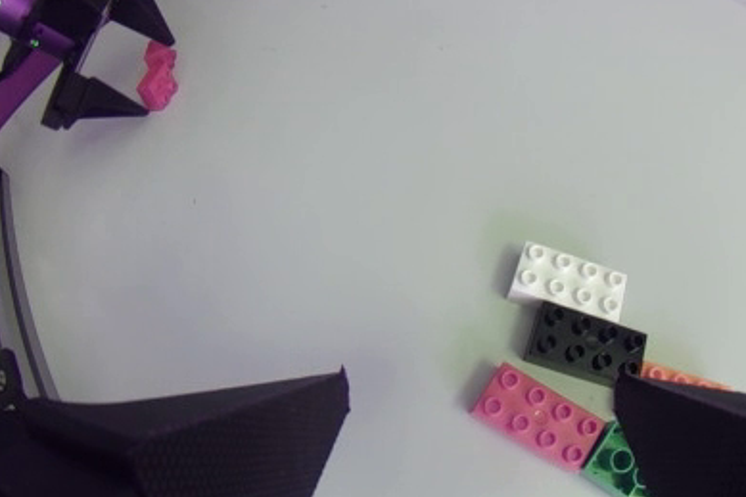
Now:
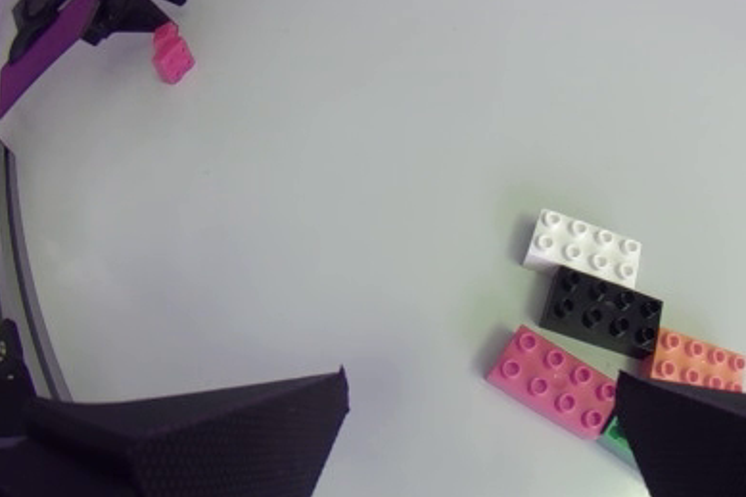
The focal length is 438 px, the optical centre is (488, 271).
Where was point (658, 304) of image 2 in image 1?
[642, 337]
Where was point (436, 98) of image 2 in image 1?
[421, 124]
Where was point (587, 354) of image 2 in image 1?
[570, 388]
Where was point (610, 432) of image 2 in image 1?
[591, 466]
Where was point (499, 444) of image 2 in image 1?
[483, 476]
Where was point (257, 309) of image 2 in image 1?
[247, 343]
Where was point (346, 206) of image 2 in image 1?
[331, 238]
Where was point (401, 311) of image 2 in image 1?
[386, 346]
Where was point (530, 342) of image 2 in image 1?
[512, 380]
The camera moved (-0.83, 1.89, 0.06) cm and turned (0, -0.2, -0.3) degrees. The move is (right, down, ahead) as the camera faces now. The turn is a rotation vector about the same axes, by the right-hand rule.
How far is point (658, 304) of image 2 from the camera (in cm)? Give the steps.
In image 1: (642, 337)
Lens distortion: too large to triangulate
Depth by eye ≈ 22.7 cm
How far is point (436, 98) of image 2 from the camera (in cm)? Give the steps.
In image 1: (421, 124)
Lens distortion: too large to triangulate
Depth by eye ≈ 30.0 cm
